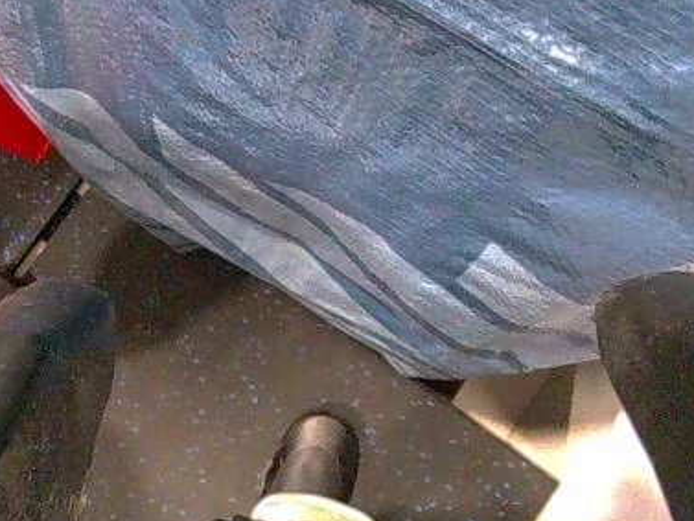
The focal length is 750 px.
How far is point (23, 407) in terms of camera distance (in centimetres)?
6.4

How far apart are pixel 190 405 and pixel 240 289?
112mm

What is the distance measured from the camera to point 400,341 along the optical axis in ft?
1.28

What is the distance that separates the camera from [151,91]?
0.25 metres

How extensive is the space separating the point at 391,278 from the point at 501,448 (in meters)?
0.40

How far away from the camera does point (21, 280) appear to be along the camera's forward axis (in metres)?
0.65

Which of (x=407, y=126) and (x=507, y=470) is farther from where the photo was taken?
(x=507, y=470)

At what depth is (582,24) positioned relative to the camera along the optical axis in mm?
143

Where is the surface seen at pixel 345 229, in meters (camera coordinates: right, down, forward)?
(-0.001, -0.012, 0.279)

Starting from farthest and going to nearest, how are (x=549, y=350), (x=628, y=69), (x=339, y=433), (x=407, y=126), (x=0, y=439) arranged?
(x=339, y=433), (x=549, y=350), (x=407, y=126), (x=628, y=69), (x=0, y=439)

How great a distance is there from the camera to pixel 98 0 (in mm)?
226

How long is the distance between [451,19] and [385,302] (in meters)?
0.21

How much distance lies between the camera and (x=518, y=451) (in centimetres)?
64.9

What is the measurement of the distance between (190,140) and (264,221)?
0.226 ft

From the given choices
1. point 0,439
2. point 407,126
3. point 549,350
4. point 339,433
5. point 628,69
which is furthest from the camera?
point 339,433

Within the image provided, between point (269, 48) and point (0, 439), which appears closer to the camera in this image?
point (0, 439)

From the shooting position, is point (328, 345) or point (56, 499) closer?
point (56, 499)

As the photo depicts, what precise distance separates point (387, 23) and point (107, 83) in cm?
14.7

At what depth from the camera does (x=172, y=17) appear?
0.682 feet

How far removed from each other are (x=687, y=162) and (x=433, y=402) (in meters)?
0.51

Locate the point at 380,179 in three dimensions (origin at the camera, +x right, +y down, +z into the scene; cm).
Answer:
(0.9, -2.4, 22.5)

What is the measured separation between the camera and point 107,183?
0.39 metres

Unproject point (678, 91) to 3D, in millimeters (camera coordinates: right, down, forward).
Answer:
(61, -31, 146)
